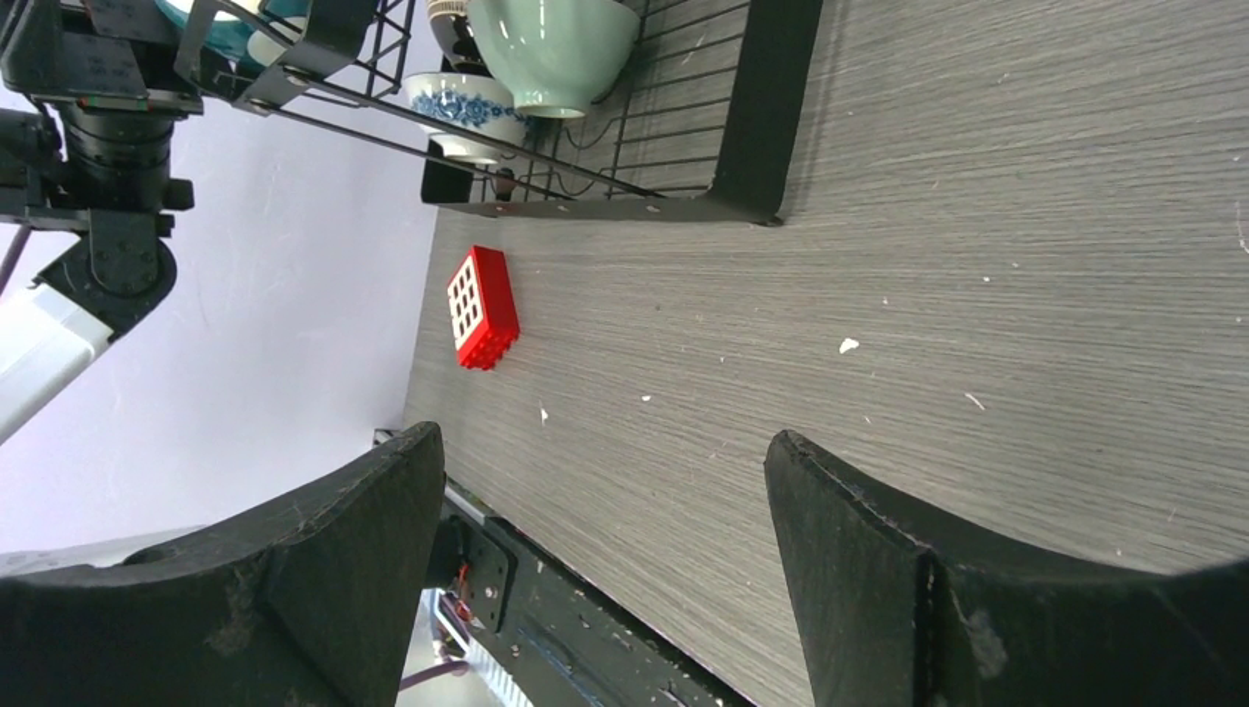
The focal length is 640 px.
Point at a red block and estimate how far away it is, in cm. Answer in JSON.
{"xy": [479, 290], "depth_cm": 57.3}
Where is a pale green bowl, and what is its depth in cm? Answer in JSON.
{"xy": [553, 43], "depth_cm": 40.2}
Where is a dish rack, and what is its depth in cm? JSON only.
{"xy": [673, 155], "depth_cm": 42.3}
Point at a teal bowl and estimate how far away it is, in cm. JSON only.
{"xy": [231, 33], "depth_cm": 29.4}
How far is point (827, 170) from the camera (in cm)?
32.9
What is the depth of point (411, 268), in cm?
84.1
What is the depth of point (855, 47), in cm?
32.3
